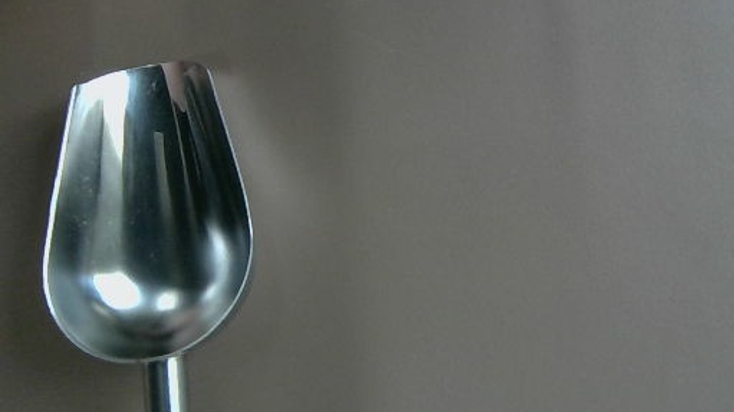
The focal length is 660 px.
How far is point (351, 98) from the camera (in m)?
0.35
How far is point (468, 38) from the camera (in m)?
0.35
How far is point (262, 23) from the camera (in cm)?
34.9
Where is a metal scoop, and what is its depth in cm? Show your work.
Pixel: (148, 246)
Edges: (45, 259), (246, 285)
Size in the image = sqrt((246 - 45)^2 + (285 - 259)^2) = 203 px
Actual size: about 9.3 cm
Distance from the camera = focal length * actual size / size in the image = 660 * 9.3 / 203 = 30.2 cm
